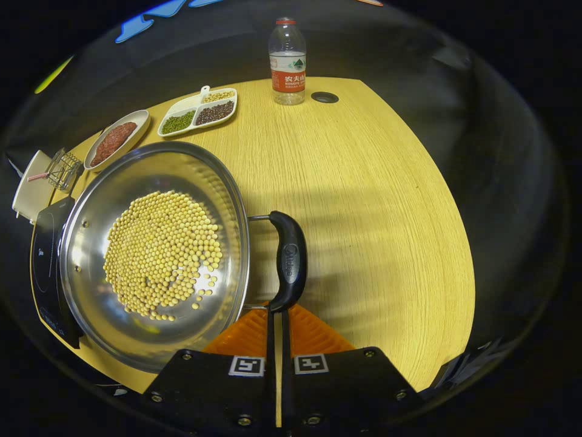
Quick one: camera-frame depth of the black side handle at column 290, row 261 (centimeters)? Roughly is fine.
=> Approx. 13 centimeters.
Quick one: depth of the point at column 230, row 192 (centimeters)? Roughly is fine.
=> Approx. 15 centimeters.
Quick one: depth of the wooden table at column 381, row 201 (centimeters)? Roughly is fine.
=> Approx. 22 centimeters.
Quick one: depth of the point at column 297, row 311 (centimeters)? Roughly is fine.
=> Approx. 12 centimeters.
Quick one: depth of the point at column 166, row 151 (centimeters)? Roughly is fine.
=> Approx. 18 centimeters.
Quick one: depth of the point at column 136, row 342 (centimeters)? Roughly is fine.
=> Approx. 12 centimeters.
